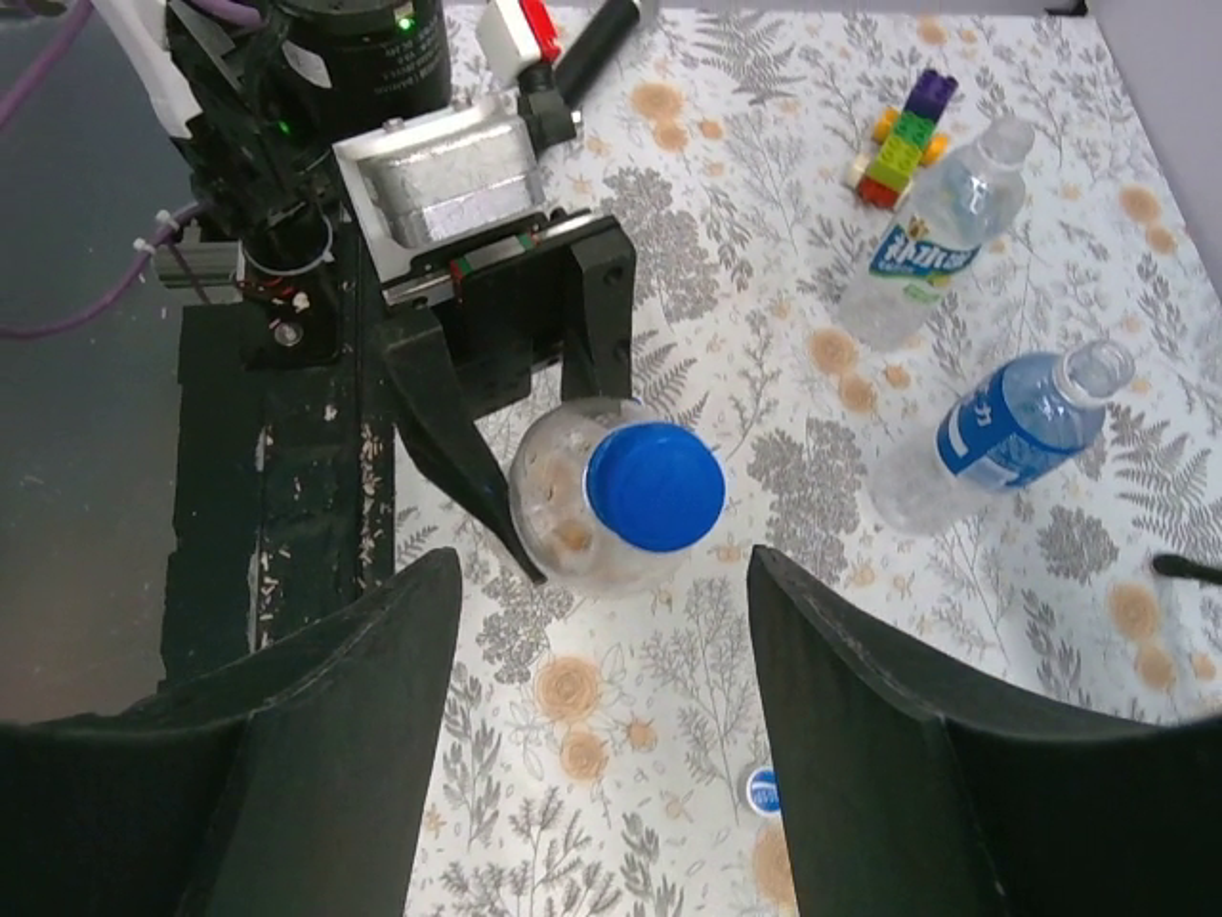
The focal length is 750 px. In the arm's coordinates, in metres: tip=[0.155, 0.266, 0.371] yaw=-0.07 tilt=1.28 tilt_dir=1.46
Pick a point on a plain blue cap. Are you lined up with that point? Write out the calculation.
Plain blue cap: pixel (655, 482)
Spot straight below the gripper: (547, 716)
Offset right in the image ≈ 0.013 m
Offset up in the image ≈ 0.024 m
Image right, in the arm's axes = (cos(yaw), sin(yaw)) = (cos(-0.07), sin(-0.07)) = (0.998, -0.070)
Image up, in the arm's axes = (-sin(yaw), cos(yaw)) = (0.070, 0.998)
Move = offset right × image right + offset up × image up = 0.013 × (0.998, -0.070) + 0.024 × (0.070, 0.998) = (0.015, 0.023) m
Target = tip + move = (0.155, 0.266) + (0.015, 0.023) = (0.170, 0.289) m
Distance to move = √(0.015² + 0.023²) = 0.027 m
Lined up (within 0.02 m)? 0.027 ≥ 0.02, so no
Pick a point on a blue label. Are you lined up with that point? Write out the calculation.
Blue label: pixel (986, 449)
Spot straight below the gripper: (547, 716)
Offset right in the image ≈ 0.236 m
Offset up in the image ≈ 0.133 m
Image right, in the arm's axes = (cos(yaw), sin(yaw)) = (cos(-0.07), sin(-0.07)) = (0.998, -0.070)
Image up, in the arm's axes = (-sin(yaw), cos(yaw)) = (0.070, 0.998)
Move = offset right × image right + offset up × image up = 0.236 × (0.998, -0.070) + 0.133 × (0.070, 0.998) = (0.245, 0.116) m
Target = tip + move = (0.155, 0.266) + (0.245, 0.116) = (0.400, 0.382) m
Distance to move = √(0.245² + 0.116²) = 0.271 m
Lined up (within 0.02 m)? 0.271 ≥ 0.02, so no
